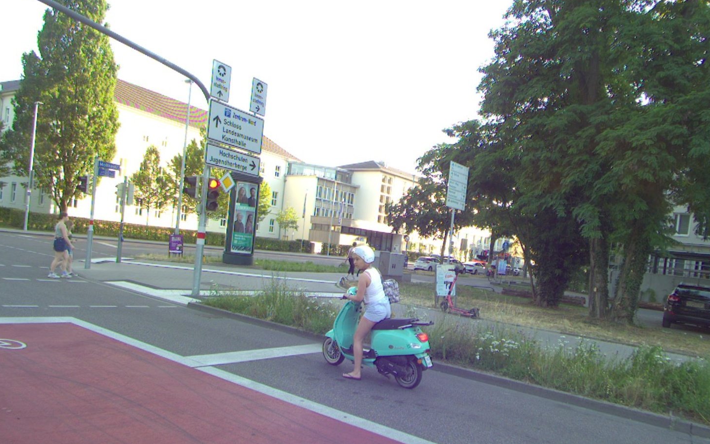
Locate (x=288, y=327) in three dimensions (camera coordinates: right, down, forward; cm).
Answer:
(-130, 197, 933)

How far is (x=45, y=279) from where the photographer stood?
12735 millimetres

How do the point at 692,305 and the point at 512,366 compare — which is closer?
the point at 512,366

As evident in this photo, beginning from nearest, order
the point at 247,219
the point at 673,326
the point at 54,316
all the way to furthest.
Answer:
the point at 54,316 < the point at 673,326 < the point at 247,219

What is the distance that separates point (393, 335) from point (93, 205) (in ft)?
181

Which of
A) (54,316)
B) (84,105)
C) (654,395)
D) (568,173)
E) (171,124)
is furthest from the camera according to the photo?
(171,124)

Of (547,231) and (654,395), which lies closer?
(654,395)

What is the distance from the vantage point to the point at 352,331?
6.68 m

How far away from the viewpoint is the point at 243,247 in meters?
24.4

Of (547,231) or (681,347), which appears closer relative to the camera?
(681,347)

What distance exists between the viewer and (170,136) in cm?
6066

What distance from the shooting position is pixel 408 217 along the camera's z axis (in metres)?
39.5

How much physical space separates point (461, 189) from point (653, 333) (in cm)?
701

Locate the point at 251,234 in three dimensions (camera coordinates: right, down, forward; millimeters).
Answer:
(-5179, 617, 24620)

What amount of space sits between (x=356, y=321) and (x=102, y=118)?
3950 cm

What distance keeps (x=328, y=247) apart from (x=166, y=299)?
4744 cm

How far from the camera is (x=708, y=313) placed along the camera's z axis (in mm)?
15571

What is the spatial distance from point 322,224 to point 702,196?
56.6 metres

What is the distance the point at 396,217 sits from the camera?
38242mm

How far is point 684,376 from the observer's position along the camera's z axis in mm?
6268

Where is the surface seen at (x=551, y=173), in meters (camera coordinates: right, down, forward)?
(6.31, -1.49, 15.39)

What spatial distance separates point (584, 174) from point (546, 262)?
7.03 m

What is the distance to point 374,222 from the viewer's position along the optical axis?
78.4 metres
